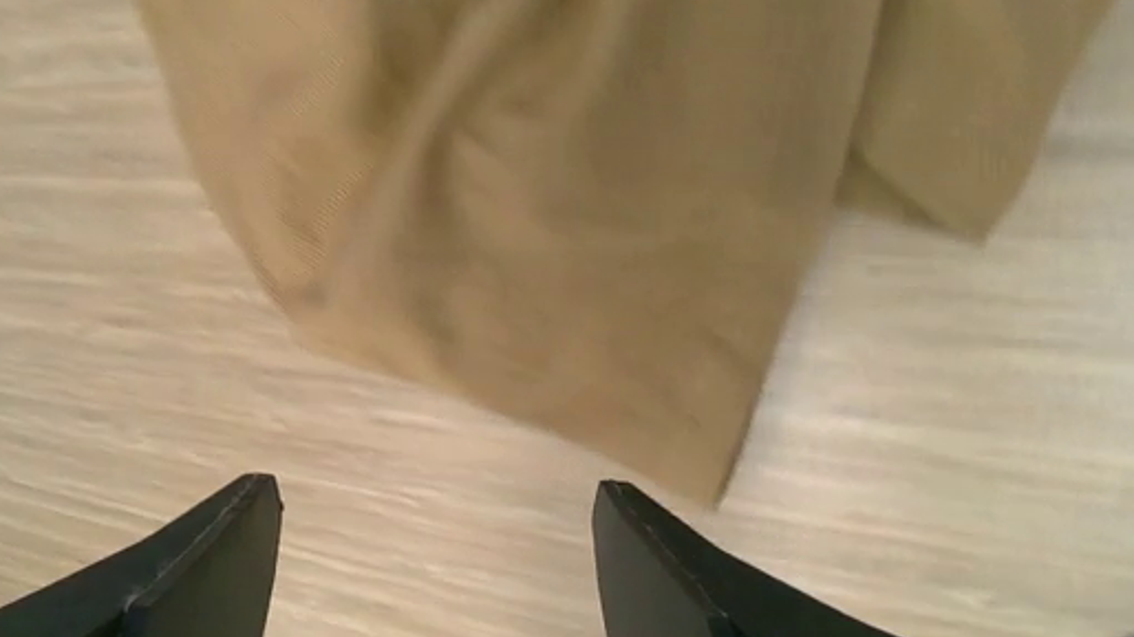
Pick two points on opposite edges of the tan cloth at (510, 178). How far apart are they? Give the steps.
True size ≈ 25.3 cm
Endpoints: (201, 178), (1024, 178)
Apparent size = 1024 − 201 = 823 px
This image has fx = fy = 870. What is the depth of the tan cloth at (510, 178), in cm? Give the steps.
Depth = focal length × true size ÷ apparent size = 870 × 25.3 ÷ 823 = 26.7 cm
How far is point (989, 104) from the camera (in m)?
0.198
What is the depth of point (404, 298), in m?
0.274
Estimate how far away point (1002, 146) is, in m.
0.199
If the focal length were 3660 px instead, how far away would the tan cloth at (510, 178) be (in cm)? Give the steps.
Depth = focal length × true size ÷ apparent size = 3660 × 25.3 ÷ 823 = 112.5 cm
